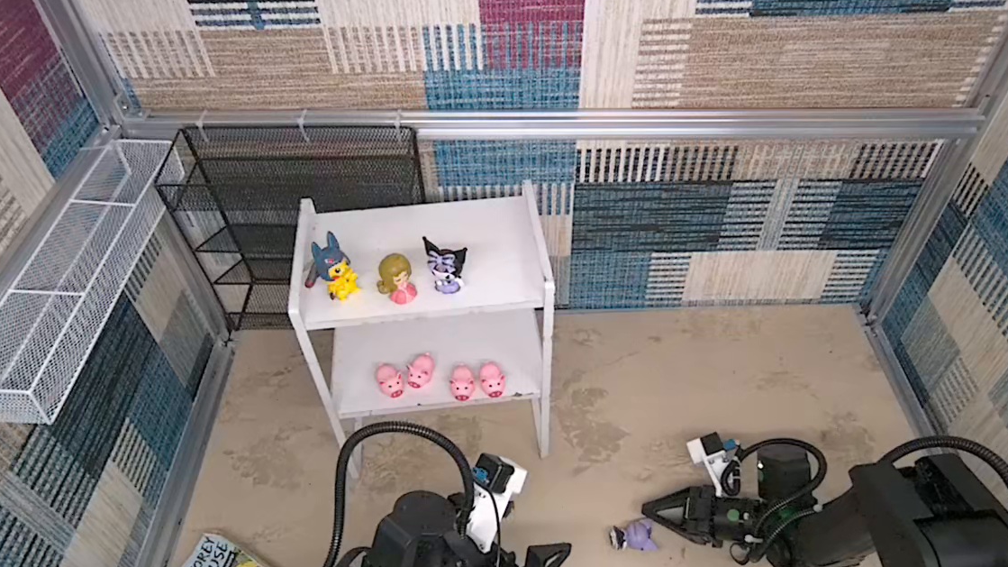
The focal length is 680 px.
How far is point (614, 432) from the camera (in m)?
1.079
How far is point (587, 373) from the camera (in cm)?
114.8
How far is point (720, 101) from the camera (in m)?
0.968
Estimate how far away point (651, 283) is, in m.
1.235
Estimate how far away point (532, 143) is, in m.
1.019
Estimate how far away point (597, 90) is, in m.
0.953
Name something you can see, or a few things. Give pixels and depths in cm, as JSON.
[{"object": "yellow blue pokemon toy", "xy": [331, 266], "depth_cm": 75.1}, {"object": "black purple bat toy", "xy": [445, 264], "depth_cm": 74.9}, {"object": "olive green figure toy", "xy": [395, 282], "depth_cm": 76.2}, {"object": "black wire mesh rack", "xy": [245, 190], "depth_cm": 105.8}, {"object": "white wire mesh basket", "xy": [26, 361], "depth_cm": 72.1}]
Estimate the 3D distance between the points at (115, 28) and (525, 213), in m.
0.574
